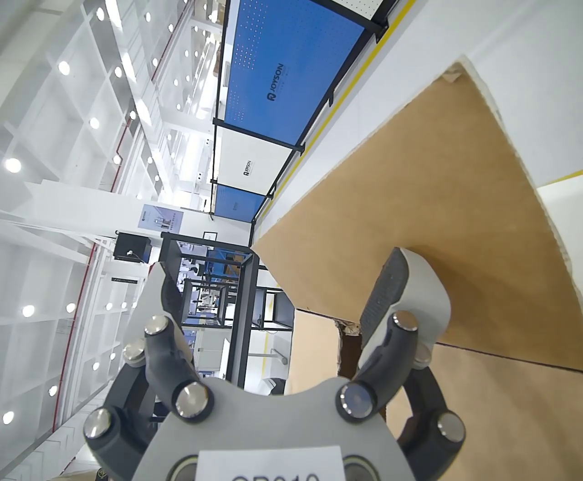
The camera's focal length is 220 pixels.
How much distance separates the camera from the spot at pixel (91, 199) (feet)? Leave out the unit. 10.6
Compared with the spot at pixel (109, 204), is the spot at pixel (242, 20) closer to the camera? yes
Under 0.9 ft from the camera, the spot at pixel (516, 101)? no
Tell me how much more distant the spot at pixel (335, 121) is than the spot at pixel (292, 33). Report lengths in feet. Leave out the unit. 1.5
From the viewpoint of this shot, is the spot at pixel (399, 99) under 1.9 ft away? no
Could you tell me how far apart the spot at pixel (516, 101) and the spot at pixel (91, 199) really are (feet)? Leave out the unit. 15.0
